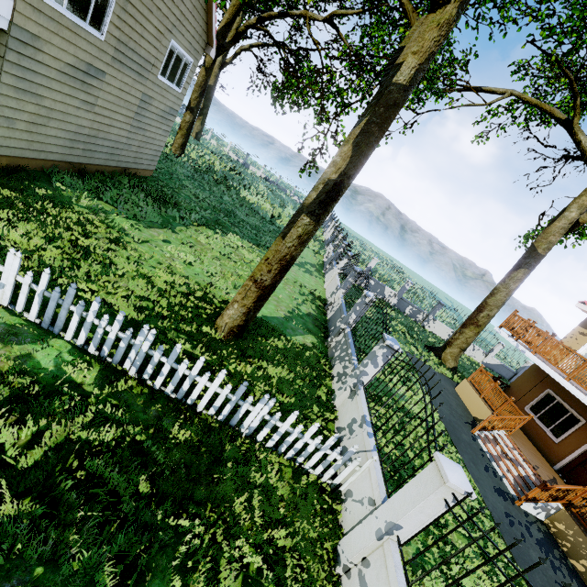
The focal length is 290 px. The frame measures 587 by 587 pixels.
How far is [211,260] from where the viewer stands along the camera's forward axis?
10.6 metres

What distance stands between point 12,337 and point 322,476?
5554 millimetres

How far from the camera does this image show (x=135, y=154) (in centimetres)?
1267

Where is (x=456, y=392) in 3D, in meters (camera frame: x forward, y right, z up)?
(15.09, 8.37, -5.07)

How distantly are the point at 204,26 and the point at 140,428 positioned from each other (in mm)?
15090

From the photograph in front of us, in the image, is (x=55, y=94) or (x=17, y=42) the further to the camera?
(x=55, y=94)

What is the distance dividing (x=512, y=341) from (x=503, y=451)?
14.8 feet

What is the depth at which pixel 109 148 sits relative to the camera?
1106 cm

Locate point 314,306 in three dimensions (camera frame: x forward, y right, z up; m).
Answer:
(13.02, 0.92, -0.59)

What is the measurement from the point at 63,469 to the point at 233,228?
13.2m

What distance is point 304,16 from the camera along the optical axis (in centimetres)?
1689

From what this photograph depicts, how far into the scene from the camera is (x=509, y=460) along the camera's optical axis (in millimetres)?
10539

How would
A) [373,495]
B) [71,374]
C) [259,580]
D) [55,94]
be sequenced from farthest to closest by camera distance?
[55,94] → [373,495] → [71,374] → [259,580]

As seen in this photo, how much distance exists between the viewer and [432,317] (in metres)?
23.4

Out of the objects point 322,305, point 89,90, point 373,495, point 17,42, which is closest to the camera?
point 373,495

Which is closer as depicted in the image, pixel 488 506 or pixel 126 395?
pixel 126 395

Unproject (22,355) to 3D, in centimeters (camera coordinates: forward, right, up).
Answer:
(427, -394, -90)

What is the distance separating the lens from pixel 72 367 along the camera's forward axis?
443cm

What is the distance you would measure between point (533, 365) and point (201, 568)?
669 inches

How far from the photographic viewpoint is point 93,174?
35.9 feet

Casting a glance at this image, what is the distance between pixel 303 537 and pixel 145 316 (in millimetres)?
4908

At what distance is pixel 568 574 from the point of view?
7738 mm

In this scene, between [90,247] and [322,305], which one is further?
[322,305]
